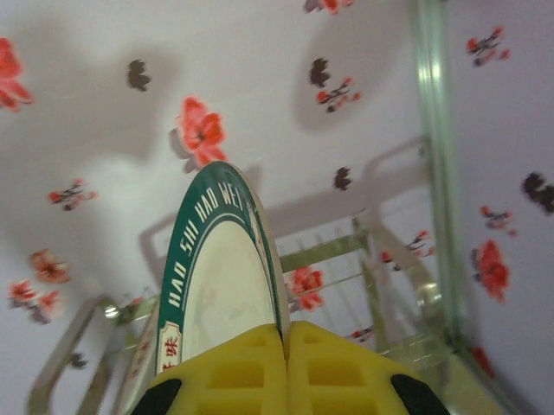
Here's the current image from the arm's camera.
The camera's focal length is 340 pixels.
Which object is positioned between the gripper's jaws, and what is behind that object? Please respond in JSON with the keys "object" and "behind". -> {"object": "plate", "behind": "metal rack"}
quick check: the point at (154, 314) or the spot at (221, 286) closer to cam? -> spot at (221, 286)
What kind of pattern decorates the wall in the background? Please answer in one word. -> Floral
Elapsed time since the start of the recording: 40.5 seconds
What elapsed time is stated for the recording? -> 40.5 seconds
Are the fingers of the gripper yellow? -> Yes, the fingers of the gripper are yellow.
